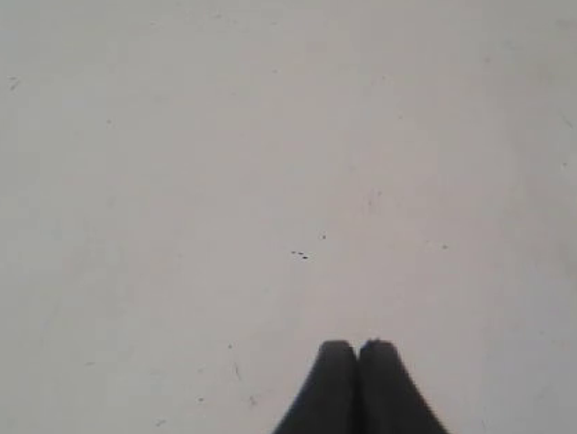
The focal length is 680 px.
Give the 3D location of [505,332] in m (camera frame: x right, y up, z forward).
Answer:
(0.091, -0.049, 0.281)

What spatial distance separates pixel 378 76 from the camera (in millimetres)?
435

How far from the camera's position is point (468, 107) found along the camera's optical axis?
1.317 feet

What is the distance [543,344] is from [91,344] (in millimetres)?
189

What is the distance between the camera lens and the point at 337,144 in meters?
0.385

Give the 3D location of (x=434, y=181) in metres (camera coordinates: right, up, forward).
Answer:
(0.077, 0.019, 0.355)

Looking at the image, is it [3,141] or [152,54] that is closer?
[3,141]

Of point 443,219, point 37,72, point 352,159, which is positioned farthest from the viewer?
point 37,72

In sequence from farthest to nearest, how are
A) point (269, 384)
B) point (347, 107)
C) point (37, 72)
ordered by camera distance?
point (37, 72) > point (347, 107) > point (269, 384)

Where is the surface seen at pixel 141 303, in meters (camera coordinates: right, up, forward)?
(-0.065, -0.038, 0.311)

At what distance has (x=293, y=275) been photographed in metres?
0.315

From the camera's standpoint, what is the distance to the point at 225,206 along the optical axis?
35.4 centimetres

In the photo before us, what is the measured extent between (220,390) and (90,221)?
0.127 metres

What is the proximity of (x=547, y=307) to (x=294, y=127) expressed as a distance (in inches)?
7.13

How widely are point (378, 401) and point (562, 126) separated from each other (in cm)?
33.2

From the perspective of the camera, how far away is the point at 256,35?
1.593 ft

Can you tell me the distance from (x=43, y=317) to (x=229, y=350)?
0.087 m

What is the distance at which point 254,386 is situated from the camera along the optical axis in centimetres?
27.4

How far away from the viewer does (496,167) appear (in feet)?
1.174

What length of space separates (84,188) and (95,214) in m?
0.024

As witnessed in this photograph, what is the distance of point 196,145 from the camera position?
1.294 ft

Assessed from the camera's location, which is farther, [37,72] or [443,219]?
[37,72]

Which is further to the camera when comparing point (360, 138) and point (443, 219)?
point (360, 138)
